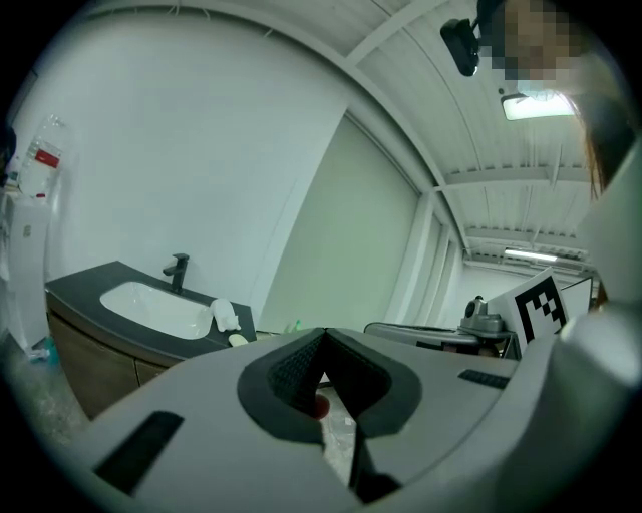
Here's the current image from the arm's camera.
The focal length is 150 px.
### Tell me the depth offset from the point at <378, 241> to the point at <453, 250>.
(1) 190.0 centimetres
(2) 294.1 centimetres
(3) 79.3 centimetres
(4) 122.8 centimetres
4

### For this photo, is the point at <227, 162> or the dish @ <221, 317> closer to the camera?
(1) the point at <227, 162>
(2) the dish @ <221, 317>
2

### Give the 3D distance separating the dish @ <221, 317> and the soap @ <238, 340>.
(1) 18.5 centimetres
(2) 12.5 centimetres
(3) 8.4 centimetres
2

